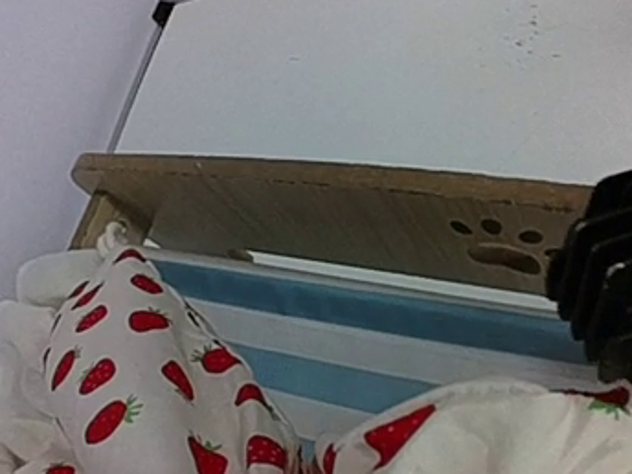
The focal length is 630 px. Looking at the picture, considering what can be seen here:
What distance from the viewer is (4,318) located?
34.1 cm

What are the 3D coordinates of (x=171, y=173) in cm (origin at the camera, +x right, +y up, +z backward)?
(-7.8, 3.5, -33.5)

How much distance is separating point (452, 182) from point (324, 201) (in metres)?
0.07

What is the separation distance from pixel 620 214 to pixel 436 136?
37.7 cm

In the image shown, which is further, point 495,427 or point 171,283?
point 171,283

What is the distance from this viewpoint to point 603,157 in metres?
0.39

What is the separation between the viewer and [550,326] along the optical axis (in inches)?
10.10

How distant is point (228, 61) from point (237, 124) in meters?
0.09

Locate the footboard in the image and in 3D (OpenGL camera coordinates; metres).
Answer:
(333,206), at (0.008, 0.014, -0.302)

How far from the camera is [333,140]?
1.637ft

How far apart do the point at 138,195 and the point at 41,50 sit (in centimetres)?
30.7

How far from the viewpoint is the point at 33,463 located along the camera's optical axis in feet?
0.83

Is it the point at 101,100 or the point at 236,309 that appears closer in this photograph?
the point at 236,309

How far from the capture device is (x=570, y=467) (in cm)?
9.3

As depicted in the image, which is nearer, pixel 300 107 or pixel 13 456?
pixel 13 456

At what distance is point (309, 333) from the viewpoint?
31.4 centimetres

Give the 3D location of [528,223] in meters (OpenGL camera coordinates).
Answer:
(0.087, 0.006, -0.250)

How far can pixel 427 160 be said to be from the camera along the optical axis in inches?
17.78
